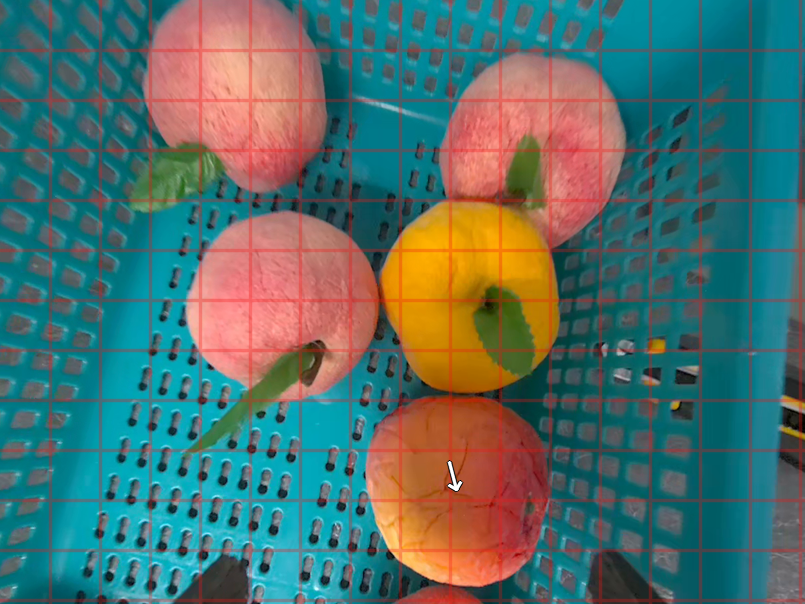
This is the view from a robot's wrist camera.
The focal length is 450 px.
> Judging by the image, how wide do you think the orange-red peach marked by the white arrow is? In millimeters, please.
70 millimetres.
